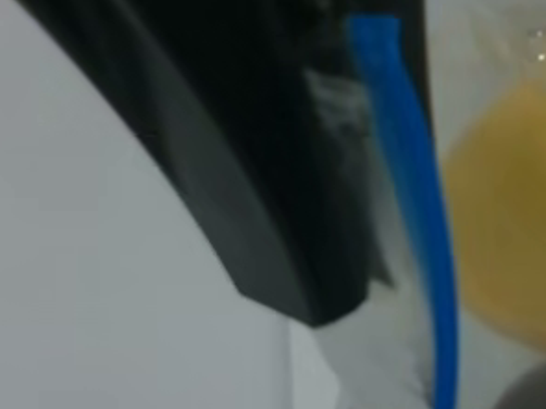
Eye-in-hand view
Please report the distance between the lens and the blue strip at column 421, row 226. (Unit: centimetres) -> Approx. 11.6 centimetres
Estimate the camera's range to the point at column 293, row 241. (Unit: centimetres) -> Approx. 11.9 centimetres
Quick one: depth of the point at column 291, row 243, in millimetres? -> Approx. 119 millimetres
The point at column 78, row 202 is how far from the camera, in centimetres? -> Approx. 48.5 centimetres
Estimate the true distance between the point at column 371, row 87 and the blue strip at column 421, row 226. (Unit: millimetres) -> Approx. 15 millimetres
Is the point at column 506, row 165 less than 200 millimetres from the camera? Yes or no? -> No
